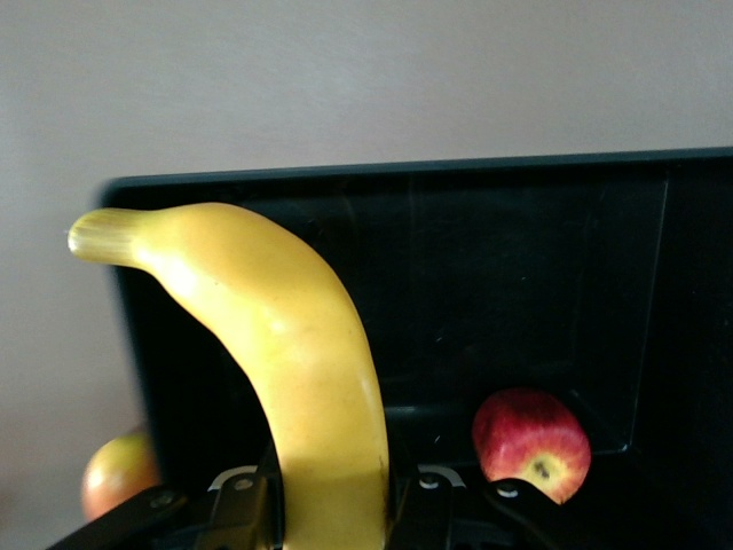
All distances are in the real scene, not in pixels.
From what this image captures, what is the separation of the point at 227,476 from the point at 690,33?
338mm

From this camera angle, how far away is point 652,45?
265mm

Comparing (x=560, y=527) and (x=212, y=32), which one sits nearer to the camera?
(x=560, y=527)

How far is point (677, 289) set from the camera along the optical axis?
0.962 feet

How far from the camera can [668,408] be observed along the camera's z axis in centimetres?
31.0

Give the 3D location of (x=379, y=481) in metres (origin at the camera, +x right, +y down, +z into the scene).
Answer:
(0.003, 0.054, 0.119)

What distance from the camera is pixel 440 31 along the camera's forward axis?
0.26m

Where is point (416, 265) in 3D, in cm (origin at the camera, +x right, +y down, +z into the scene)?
(3.1, -1.0, 29.5)

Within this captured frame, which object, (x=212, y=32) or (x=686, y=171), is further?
(x=686, y=171)

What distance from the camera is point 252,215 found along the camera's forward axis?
0.13m

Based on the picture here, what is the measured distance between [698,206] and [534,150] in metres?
0.11

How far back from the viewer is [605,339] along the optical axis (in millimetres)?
321

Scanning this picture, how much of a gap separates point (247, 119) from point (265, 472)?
210 mm

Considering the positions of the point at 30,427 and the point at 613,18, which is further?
the point at 30,427

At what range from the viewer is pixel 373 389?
0.12 meters

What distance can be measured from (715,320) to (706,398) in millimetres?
52

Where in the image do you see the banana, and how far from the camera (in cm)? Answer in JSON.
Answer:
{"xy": [292, 367], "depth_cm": 11.1}

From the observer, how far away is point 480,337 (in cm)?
31.4
